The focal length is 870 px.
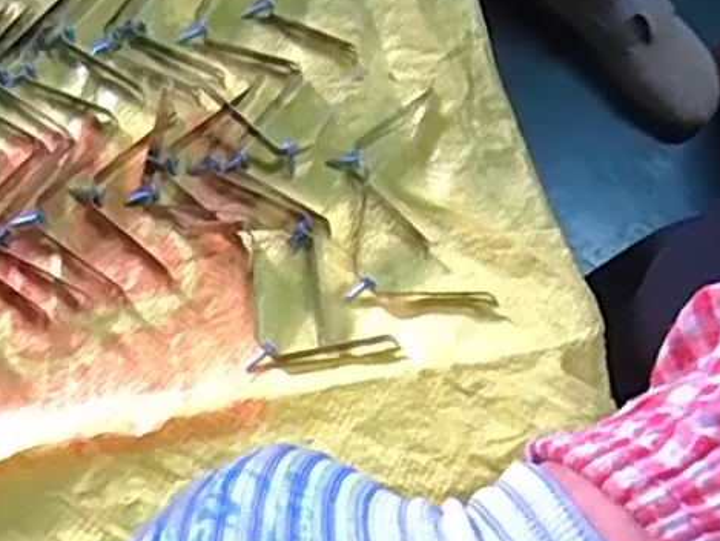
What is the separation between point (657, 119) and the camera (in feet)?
2.867

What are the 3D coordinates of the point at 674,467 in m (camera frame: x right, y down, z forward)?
(0.071, 0.044, 0.203)

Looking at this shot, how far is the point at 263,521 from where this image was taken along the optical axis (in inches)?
7.46

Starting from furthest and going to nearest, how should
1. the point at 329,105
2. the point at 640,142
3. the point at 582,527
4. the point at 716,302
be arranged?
1. the point at 640,142
2. the point at 329,105
3. the point at 716,302
4. the point at 582,527

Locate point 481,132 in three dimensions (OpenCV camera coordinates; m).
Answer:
(0.054, -0.061, 0.389)

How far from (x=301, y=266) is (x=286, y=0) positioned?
0.132 metres

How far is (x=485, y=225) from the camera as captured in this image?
36.8cm

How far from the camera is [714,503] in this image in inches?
7.74

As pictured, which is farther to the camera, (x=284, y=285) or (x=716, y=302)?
(x=284, y=285)

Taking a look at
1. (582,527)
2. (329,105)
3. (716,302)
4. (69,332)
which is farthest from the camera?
(329,105)

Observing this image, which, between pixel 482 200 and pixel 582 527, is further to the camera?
pixel 482 200

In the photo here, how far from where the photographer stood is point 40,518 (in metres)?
0.310

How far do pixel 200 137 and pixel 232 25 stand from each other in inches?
2.40

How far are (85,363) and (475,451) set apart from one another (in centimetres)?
15.6

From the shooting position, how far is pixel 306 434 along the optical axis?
0.320 m

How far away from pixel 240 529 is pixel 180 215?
203 mm

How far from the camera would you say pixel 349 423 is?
1.055 ft

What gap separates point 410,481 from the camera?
31.7 centimetres

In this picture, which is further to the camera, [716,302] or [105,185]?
[105,185]

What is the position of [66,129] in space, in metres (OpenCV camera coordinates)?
(-0.129, -0.062, 0.377)

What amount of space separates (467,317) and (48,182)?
0.611 ft

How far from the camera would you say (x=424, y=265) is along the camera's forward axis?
36.6 cm

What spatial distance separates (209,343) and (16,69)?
15.7 cm
